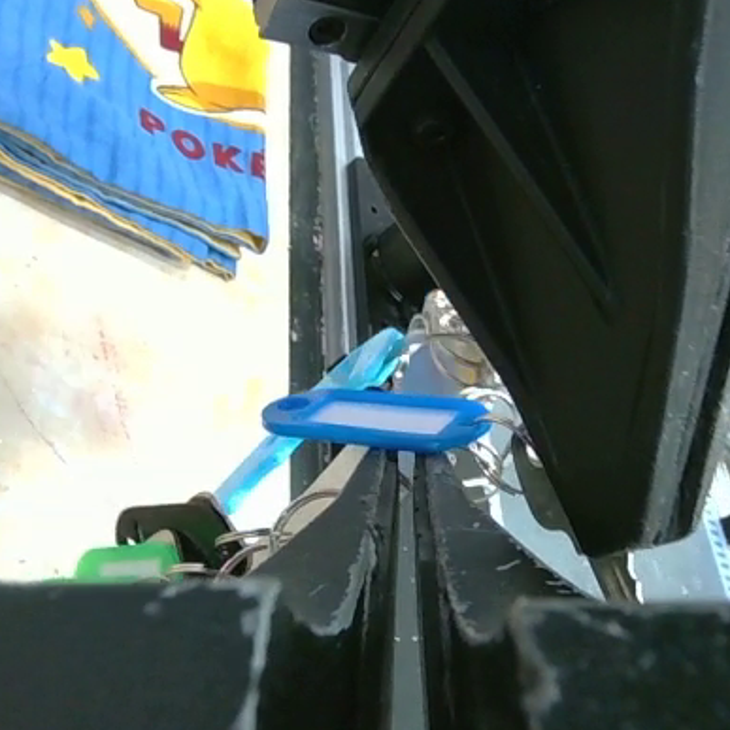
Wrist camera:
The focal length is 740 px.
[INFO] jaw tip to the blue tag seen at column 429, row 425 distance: 0.6 inches
